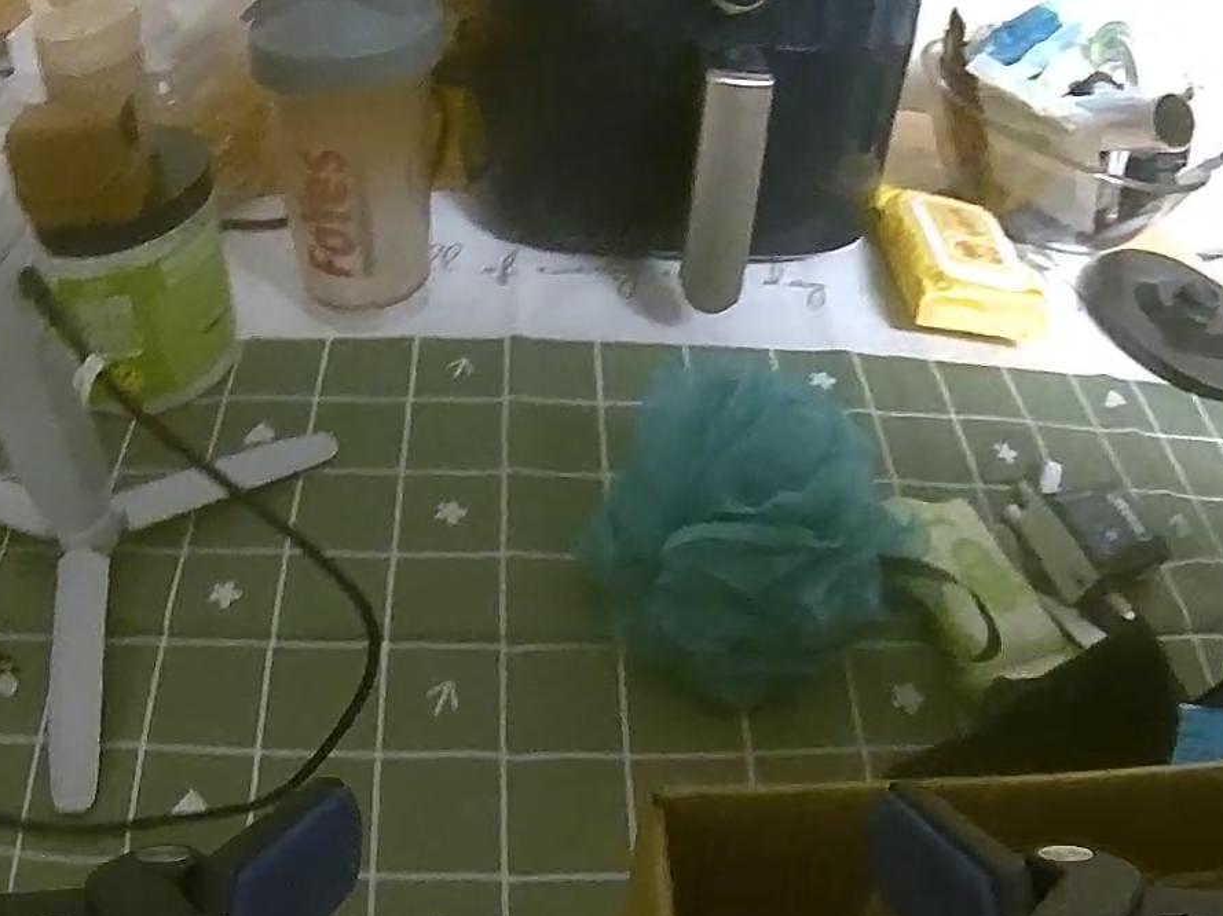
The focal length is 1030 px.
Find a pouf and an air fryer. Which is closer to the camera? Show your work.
Pouf: at (738, 542), depth ~ 36.4 cm
Air fryer: at (710, 19), depth ~ 45.3 cm
Compare the depths: 36.4 < 45.3
Closer: pouf
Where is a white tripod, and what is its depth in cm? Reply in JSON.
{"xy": [36, 418], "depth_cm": 33.0}
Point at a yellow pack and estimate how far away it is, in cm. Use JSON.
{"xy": [958, 267], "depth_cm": 56.1}
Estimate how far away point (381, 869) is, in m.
0.353
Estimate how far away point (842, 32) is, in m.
0.473
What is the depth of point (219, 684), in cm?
39.1
